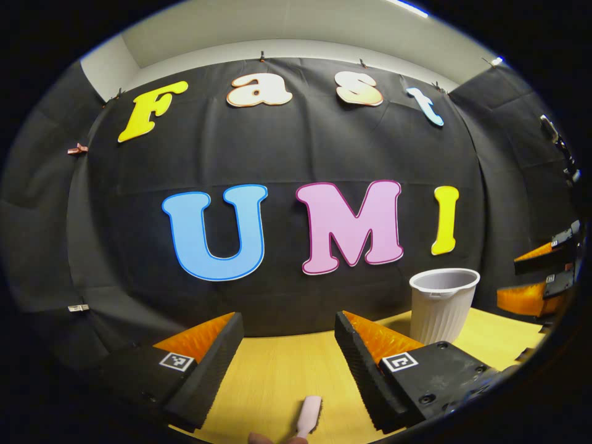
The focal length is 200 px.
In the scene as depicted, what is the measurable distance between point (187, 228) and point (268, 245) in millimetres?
240

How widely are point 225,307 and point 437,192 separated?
85.4 cm

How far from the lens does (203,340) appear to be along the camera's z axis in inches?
3.41

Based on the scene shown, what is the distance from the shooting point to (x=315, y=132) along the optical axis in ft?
1.677

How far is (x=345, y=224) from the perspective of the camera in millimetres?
552

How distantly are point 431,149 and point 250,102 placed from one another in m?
0.650

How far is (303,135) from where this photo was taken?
1.668 ft

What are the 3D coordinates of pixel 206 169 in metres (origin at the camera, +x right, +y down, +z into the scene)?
(-0.247, -0.169, 0.491)

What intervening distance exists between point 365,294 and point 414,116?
29.89 inches

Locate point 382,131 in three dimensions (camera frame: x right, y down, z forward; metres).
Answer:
(0.285, -0.333, 0.536)

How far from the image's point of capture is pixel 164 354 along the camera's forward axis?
56mm

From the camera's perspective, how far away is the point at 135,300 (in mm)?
485

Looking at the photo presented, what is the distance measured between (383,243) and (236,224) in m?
0.439

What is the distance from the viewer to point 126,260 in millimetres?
480

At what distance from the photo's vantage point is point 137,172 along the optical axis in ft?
1.516

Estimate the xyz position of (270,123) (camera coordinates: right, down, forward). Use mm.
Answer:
(-69, -323, 497)

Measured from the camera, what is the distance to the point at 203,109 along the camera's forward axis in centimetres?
46.7

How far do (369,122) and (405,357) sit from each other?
66.4 cm
